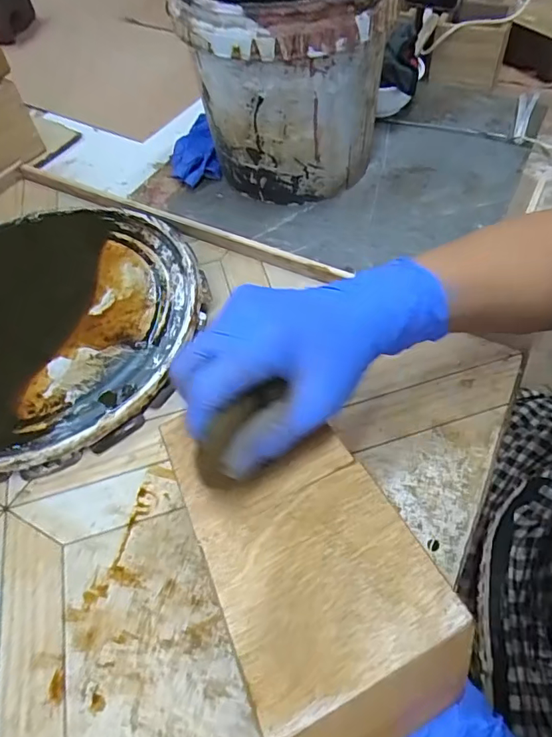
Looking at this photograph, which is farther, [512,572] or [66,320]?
[66,320]

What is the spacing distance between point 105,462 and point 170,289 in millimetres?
164

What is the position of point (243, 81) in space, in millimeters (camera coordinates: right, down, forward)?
(-28, -252, 418)

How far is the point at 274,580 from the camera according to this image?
218mm

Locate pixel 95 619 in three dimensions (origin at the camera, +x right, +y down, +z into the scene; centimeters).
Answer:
(-11.3, 15.7, 32.9)

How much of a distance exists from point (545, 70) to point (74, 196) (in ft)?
2.158

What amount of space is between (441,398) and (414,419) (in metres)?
0.030

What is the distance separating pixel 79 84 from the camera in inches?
32.21

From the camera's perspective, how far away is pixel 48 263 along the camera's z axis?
2.316 feet

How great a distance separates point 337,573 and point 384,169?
482mm

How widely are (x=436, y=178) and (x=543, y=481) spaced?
0.340 meters

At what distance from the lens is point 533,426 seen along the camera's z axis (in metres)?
0.495

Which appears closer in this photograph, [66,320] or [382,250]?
[382,250]

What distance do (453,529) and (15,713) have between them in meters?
0.286

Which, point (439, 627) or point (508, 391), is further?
point (508, 391)

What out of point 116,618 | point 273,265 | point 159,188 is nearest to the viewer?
point 116,618

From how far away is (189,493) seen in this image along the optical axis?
10.30 inches

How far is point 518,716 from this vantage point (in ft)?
1.086

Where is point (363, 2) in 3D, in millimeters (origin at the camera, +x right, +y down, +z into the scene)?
(70, -293, 373)

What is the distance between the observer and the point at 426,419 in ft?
1.266

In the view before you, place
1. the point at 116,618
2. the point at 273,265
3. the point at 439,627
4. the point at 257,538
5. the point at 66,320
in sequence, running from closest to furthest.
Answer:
the point at 439,627 → the point at 257,538 → the point at 116,618 → the point at 273,265 → the point at 66,320

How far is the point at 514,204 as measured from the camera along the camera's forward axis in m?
0.515

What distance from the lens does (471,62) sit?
625 millimetres
